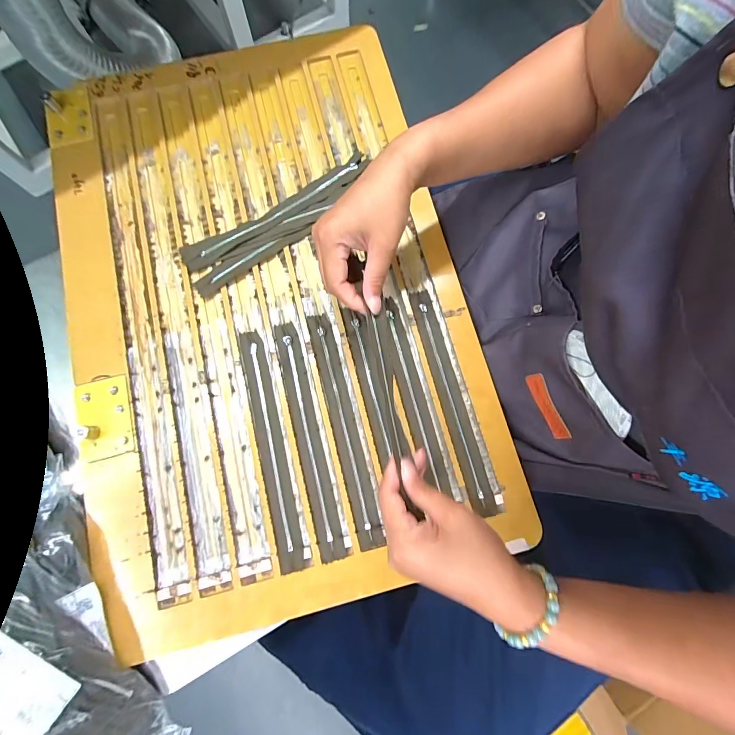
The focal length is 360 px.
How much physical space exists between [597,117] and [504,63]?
163.9 cm

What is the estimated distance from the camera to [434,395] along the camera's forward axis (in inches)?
15.84

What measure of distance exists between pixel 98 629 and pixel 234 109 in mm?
617

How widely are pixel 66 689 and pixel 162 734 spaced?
9.5 cm

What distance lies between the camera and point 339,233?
297mm

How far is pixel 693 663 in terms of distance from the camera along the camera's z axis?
22.5cm

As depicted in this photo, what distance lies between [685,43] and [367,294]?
23.6 centimetres

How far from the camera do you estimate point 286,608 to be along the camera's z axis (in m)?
0.35

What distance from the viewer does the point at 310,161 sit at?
46.3 cm

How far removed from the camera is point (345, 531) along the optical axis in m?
0.37

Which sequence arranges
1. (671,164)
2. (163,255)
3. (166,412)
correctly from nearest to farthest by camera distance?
(671,164) < (166,412) < (163,255)

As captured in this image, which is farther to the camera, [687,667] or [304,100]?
[304,100]

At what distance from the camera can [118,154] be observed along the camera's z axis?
463 mm

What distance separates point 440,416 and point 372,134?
37.9 cm

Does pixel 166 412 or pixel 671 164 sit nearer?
pixel 671 164

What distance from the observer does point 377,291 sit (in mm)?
326

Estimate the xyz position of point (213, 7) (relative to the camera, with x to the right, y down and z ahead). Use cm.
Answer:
(-49.2, -114.7, 114.2)

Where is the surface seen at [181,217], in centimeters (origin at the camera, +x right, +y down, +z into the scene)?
(-23.2, -18.7, 44.8)

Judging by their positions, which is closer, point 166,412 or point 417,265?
point 166,412

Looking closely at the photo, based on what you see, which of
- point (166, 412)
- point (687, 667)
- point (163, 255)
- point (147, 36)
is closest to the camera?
point (687, 667)

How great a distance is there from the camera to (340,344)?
414mm

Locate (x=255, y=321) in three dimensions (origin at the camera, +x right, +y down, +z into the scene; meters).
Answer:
(-0.131, -0.054, 0.421)

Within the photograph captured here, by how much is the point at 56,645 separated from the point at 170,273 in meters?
0.38
